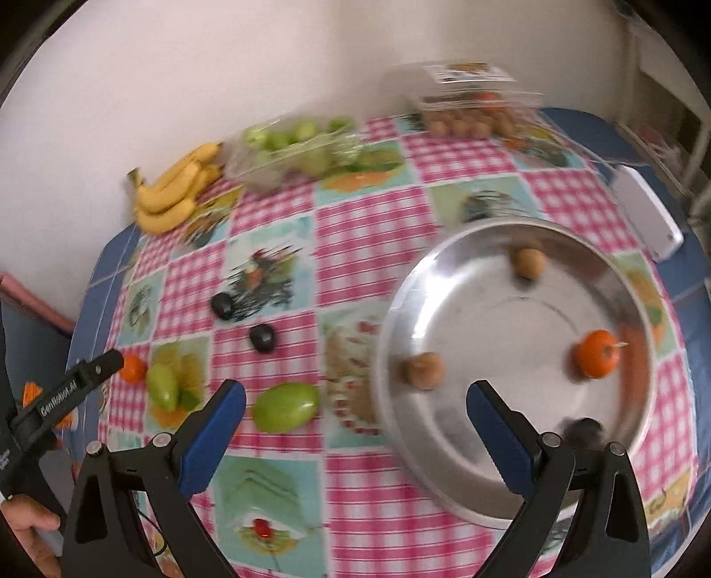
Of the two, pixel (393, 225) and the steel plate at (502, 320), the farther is pixel (393, 225).
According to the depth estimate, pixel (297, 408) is 7.3 inches from the camera.
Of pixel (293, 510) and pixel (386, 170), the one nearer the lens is pixel (293, 510).
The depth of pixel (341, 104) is 13.8 inches.
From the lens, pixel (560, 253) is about 7.3 inches away.
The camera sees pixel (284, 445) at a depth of 7.9 inches.
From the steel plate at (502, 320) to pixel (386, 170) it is 8.6 inches.
